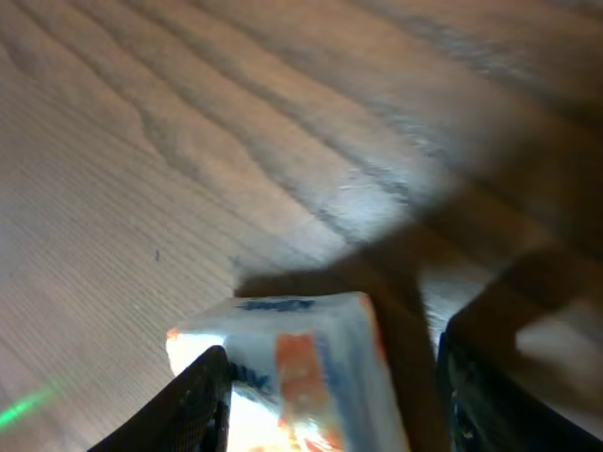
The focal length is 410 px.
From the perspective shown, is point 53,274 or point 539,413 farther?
point 53,274

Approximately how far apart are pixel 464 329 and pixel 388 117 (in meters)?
0.050

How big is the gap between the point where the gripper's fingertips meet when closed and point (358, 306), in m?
0.018

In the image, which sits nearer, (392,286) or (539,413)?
(539,413)

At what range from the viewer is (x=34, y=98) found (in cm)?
16.5

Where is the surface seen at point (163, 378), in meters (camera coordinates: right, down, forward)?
(-0.056, 0.063, 0.170)

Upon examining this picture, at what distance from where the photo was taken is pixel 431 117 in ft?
0.267

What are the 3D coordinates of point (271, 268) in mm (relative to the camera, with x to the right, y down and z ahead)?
(-8, 12, 118)

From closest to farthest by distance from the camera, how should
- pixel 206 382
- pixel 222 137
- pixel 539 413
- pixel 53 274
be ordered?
pixel 539 413, pixel 206 382, pixel 222 137, pixel 53 274

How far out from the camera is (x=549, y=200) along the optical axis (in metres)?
0.073

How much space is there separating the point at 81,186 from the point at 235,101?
0.294 ft

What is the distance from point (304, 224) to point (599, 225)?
0.065 metres

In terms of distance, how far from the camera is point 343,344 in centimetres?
8.9

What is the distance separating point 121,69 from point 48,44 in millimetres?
41

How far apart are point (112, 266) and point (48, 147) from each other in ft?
0.180

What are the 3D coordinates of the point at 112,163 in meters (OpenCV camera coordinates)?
(-0.067, -0.022, 0.148)

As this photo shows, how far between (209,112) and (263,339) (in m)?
0.064

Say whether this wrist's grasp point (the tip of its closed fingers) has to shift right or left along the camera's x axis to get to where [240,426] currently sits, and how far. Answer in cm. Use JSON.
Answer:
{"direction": "left", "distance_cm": 2.0}

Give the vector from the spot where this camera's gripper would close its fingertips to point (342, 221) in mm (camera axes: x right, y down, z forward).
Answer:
(5, -36, 6)

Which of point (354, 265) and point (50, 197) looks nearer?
point (354, 265)

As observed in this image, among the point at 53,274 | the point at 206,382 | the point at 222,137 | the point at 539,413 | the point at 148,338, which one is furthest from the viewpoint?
the point at 53,274

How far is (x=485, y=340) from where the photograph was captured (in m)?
0.088

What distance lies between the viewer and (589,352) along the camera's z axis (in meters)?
0.077

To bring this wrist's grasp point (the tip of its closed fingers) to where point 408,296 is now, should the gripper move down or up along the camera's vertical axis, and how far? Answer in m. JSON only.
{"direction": "up", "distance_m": 0.018}

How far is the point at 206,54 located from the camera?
0.110 metres

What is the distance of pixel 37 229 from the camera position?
0.643 ft

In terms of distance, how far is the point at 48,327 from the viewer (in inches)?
8.73
